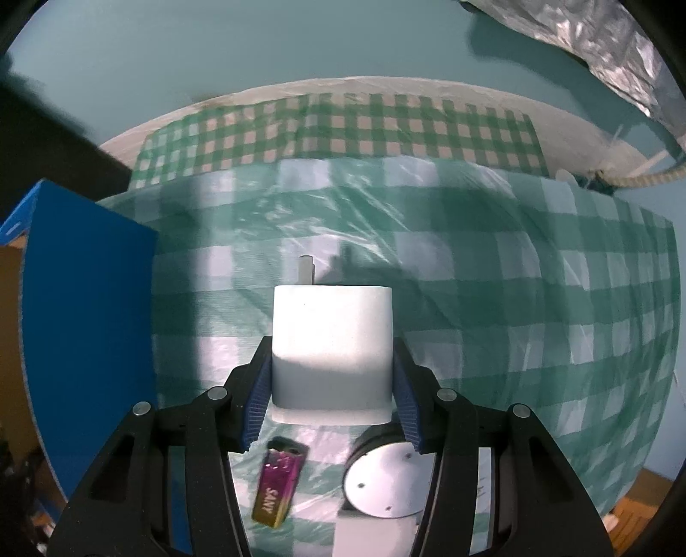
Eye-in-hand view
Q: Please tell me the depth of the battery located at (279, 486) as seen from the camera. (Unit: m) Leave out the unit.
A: 0.128
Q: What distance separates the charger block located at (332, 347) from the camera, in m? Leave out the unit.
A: 0.103
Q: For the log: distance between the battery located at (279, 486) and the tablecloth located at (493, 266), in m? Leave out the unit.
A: 0.195
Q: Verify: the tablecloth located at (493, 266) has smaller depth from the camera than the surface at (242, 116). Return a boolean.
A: True
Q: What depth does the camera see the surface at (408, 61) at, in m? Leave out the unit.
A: 0.423
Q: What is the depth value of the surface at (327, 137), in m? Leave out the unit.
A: 0.515
